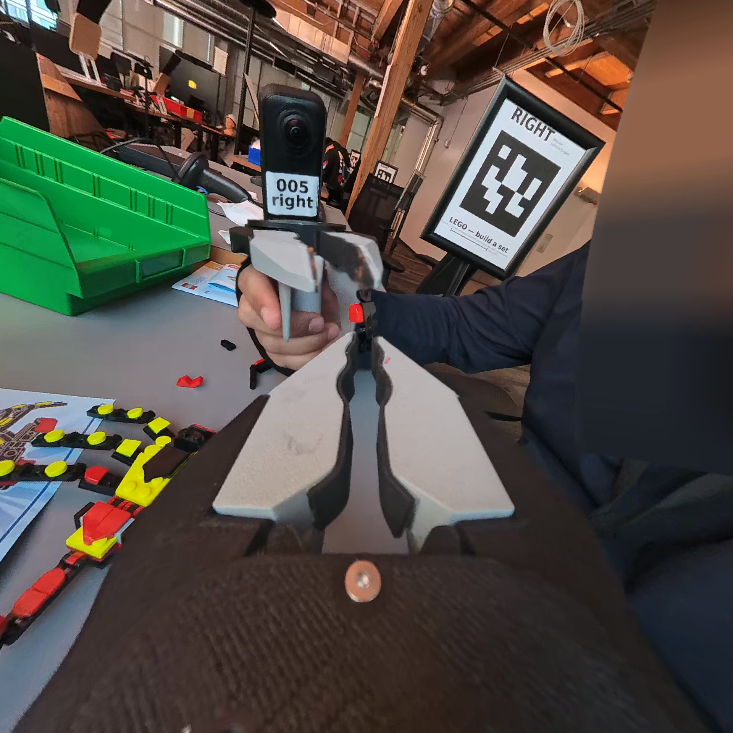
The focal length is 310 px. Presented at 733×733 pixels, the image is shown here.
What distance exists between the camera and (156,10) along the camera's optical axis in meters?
4.941

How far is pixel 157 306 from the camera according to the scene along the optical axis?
333mm

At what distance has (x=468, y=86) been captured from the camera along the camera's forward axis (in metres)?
4.968

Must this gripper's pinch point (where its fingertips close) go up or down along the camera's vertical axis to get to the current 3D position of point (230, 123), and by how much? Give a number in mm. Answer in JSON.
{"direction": "up", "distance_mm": 3909}

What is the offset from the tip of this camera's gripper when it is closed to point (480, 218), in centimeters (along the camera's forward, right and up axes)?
(54.3, 25.9, 31.9)

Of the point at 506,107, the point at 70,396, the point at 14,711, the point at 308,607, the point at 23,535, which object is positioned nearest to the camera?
the point at 308,607

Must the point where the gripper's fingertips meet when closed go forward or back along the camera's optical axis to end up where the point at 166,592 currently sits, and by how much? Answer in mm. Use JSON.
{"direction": "back", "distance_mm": 101}

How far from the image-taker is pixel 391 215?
295.8 centimetres

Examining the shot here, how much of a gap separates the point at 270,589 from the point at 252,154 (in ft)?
9.459

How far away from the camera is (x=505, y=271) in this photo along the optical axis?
752mm

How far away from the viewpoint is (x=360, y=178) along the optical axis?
3.391 metres

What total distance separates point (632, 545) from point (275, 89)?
0.423m

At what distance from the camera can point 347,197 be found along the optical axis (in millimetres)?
3597

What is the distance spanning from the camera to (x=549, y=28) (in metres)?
3.363

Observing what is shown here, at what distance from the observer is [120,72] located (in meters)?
2.933

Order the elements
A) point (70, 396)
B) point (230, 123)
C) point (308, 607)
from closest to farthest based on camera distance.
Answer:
point (308, 607) → point (70, 396) → point (230, 123)

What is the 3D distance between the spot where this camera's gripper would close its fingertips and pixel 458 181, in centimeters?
66.6

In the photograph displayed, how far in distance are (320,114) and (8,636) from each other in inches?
11.81

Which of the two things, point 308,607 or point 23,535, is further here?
point 23,535

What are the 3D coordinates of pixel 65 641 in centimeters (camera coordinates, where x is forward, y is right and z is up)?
(12.0, -11.7, -10.7)

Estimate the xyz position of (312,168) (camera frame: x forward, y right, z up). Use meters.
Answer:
(0.231, -0.040, 0.149)

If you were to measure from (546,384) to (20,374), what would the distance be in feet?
1.510

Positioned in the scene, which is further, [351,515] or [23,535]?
[351,515]

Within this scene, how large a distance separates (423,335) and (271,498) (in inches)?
15.09

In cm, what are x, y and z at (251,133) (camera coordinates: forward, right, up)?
(405.1, -152.1, 307.0)

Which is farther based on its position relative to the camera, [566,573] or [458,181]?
[458,181]

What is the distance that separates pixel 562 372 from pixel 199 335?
0.386m
